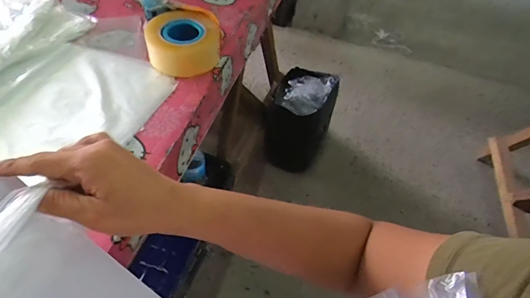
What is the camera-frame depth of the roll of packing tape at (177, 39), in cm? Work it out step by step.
Opposite edges: (143, 36), (221, 36)
True size across the view ~ 13.7 cm
Size in the image = 221 - 143 = 78 px
Focal length ~ 360 px
Distance = focal length * true size / size in the image = 360 * 13.7 / 78 = 63.2 cm
